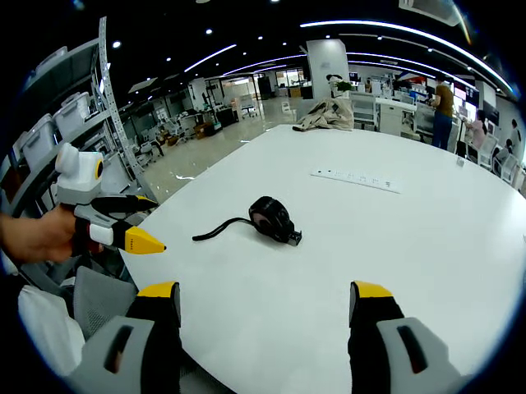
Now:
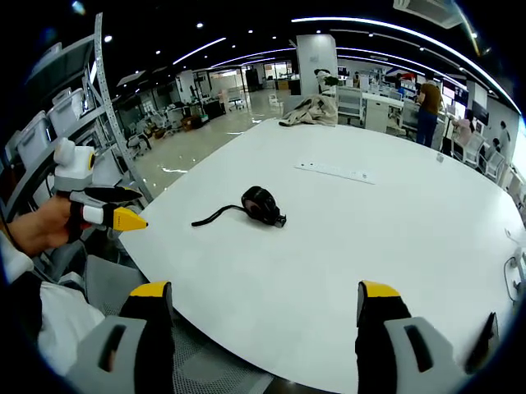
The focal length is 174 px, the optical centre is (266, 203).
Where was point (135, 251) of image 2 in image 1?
[134, 263]
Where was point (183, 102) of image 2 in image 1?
[196, 109]
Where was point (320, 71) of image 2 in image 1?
[332, 77]
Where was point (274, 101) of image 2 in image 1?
[286, 108]
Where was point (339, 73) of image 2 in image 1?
[351, 79]
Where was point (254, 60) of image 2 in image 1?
[266, 67]
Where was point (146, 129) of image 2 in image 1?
[159, 136]
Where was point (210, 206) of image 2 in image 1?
[217, 219]
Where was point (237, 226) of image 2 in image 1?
[245, 242]
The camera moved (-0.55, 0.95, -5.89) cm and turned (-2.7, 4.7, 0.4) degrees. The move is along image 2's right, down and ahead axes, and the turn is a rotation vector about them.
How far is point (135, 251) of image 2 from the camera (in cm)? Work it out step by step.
In image 1: (134, 263)
Lens distortion: too large to triangulate
Estimated depth ≈ 41.2 cm
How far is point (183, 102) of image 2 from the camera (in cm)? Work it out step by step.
In image 1: (196, 109)
Lens distortion: too large to triangulate
Estimated depth ≈ 430.8 cm
